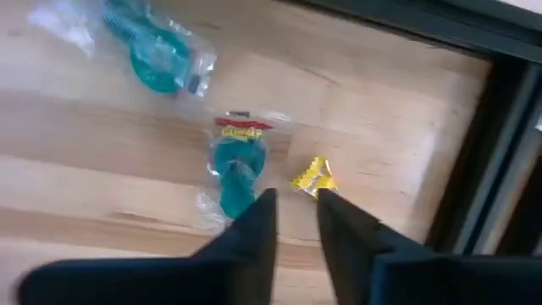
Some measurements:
> lateral offset of the teal-wrapped sweet at (235, 168) from the gripper fingers?
(a) left: 0.030 m
(b) right: 0.030 m
a
> lateral offset of the black frame rail at (474, 161) from the gripper fingers?
(a) left: 0.101 m
(b) right: 0.101 m
b
> how far away is the teal-wrapped sweet at (235, 168) from the camera in this shot
(a) 0.050 m
(b) 0.125 m
(c) 0.079 m
(d) 0.197 m
b
> How far forward, along the gripper's axis, is the black frame rail at (474, 161) from the tips of the jaws?
(a) 0.025 m
(b) 0.048 m
b
> Determine the vertical component, in the gripper camera image, of the teal-wrapped sweet at (235, 168)'s offset from the gripper's pointing line.
up: 0.006 m
